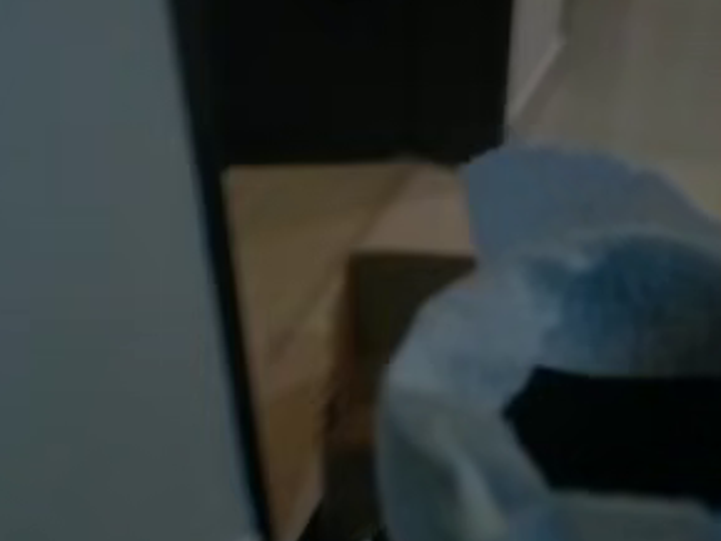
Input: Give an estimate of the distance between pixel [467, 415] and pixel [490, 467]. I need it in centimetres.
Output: about 1.6 centimetres
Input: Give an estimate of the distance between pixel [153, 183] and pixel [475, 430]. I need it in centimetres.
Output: about 57.6 centimetres
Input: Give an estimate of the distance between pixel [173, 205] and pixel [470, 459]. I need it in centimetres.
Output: about 59.8 centimetres
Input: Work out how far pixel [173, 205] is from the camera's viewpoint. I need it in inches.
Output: about 27.5 inches
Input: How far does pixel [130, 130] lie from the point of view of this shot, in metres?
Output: about 0.626 metres
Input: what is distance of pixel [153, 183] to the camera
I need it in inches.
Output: about 26.3 inches
